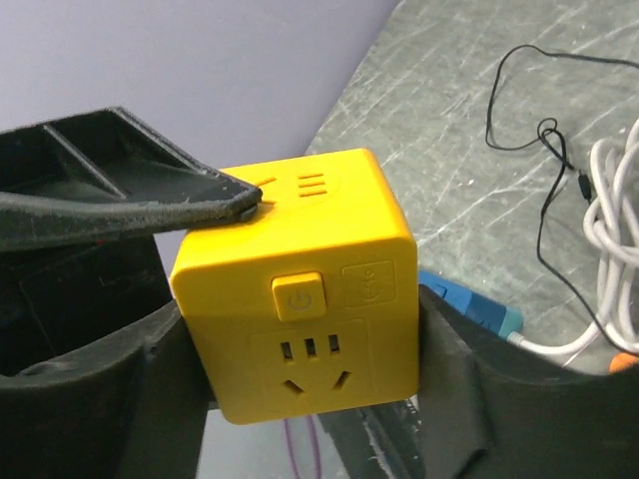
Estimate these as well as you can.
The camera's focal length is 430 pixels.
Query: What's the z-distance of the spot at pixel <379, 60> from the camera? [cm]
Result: 63.3 cm
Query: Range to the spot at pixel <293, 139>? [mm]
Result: 734 mm
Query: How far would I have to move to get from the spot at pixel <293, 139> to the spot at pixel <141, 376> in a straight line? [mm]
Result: 679 mm
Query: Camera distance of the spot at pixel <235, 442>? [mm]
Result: 676 mm
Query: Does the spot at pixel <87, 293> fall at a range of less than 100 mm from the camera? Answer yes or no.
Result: no
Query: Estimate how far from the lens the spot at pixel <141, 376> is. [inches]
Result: 3.3 in
